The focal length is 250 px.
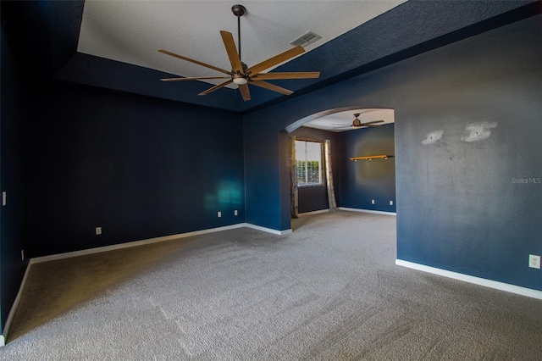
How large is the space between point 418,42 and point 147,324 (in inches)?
153

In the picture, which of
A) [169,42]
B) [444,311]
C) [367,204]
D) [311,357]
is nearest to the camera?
[311,357]

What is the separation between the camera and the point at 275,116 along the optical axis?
17.2 feet

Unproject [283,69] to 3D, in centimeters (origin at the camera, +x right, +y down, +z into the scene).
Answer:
(20, -185, 418)

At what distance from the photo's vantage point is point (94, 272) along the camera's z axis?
3.31 m

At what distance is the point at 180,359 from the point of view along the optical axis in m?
1.70

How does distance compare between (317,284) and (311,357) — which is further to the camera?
(317,284)

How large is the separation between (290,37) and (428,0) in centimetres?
157

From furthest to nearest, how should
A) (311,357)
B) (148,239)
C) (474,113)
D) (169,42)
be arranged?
(148,239)
(169,42)
(474,113)
(311,357)

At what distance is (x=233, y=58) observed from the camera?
2.39m

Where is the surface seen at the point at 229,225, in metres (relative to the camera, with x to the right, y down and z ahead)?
(-0.96, 1.05, 5.84)

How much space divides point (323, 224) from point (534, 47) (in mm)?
4609

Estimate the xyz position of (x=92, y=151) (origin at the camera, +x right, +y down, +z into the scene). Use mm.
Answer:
(-2998, -491, 4227)

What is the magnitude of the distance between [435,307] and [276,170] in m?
3.59

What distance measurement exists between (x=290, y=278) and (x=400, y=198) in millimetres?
1802

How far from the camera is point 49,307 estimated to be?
2416mm

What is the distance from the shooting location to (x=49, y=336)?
1.96 m

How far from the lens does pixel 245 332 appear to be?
1.98m

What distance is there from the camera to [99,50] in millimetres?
3652

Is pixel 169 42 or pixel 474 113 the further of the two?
pixel 169 42

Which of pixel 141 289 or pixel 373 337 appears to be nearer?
pixel 373 337

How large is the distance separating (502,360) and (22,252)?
485 centimetres

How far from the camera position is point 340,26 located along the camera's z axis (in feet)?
10.4
